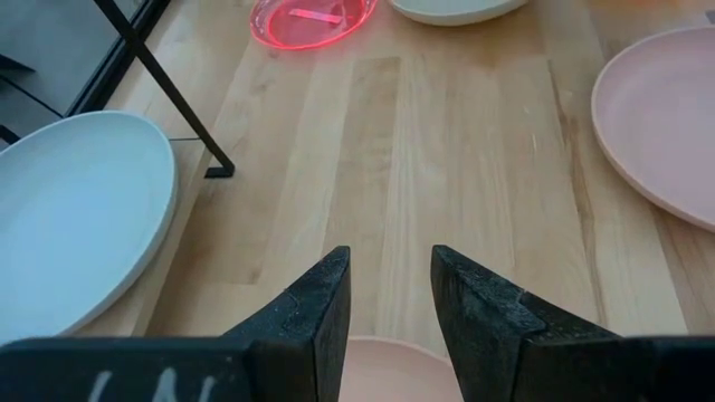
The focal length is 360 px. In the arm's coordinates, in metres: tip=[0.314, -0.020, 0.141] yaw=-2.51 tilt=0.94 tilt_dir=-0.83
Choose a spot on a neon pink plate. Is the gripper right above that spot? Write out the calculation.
Neon pink plate: at (294, 24)
Going straight down, the gripper lands at: (409, 350)
Error right in the picture: about -0.108 m
Error up in the picture: about 0.372 m
Picture right, in the arm's axes = (cos(yaw), sin(yaw)) = (cos(-2.51), sin(-2.51)) = (-0.807, -0.590)
Picture up, in the arm's axes = (-sin(yaw), cos(yaw)) = (0.590, -0.807)
Move = error right * picture right + error up * picture up = -0.108 * (-0.807, -0.590) + 0.372 * (0.590, -0.807) = (0.307, -0.236) m
Target = tip + move = (0.314, -0.020) + (0.307, -0.236) = (0.621, -0.256) m
Length of the move = sqrt(0.307^2 + (-0.236)^2) = 0.387 m
Lined up (within 0.02 m)? 0.387 >= 0.02, so no
